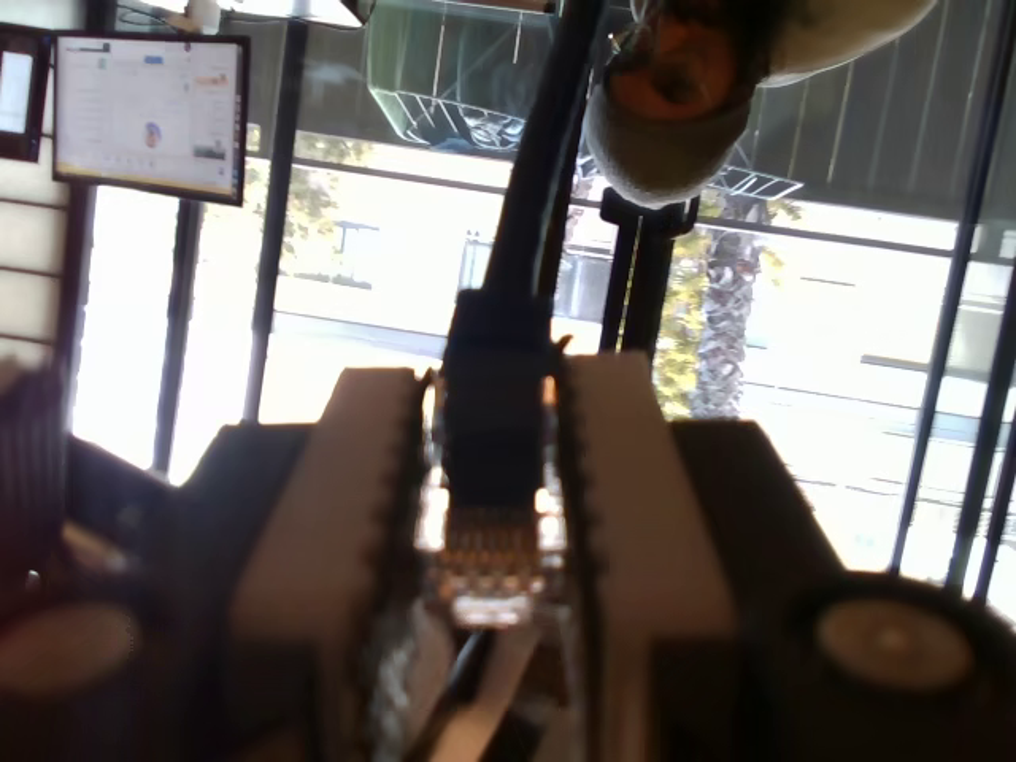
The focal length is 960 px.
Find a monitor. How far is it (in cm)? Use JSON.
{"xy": [150, 103], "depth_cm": 201.4}
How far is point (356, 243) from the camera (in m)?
3.183
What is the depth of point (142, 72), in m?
2.017
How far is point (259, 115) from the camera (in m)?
2.500
